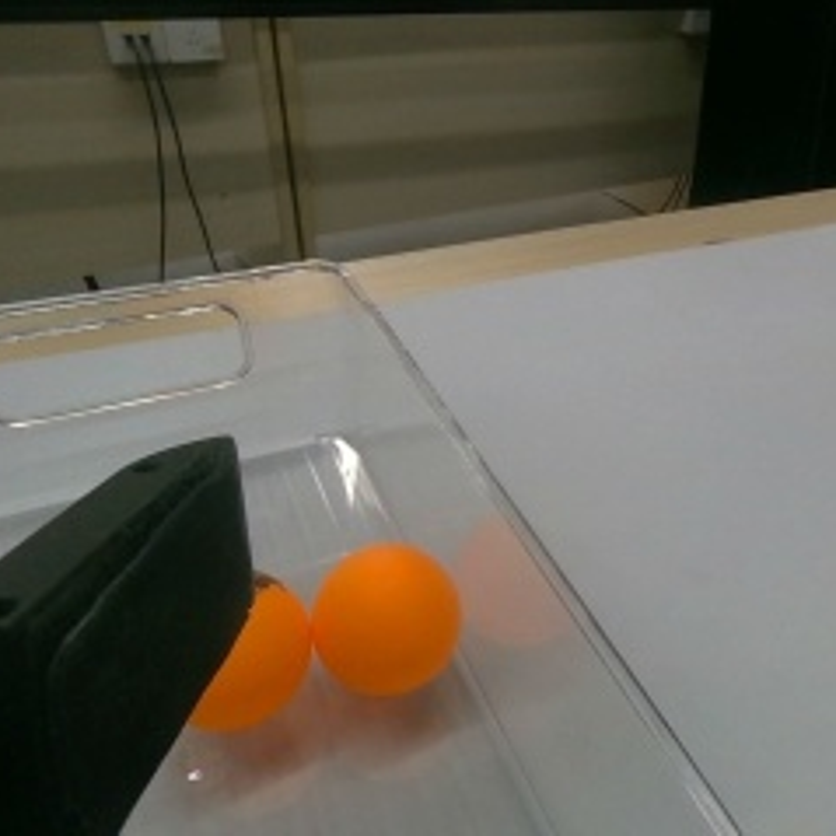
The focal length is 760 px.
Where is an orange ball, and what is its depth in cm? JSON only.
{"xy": [386, 610], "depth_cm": 19.4}
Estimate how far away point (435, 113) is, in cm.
151.5
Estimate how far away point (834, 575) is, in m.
0.267
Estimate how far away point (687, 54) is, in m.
1.729
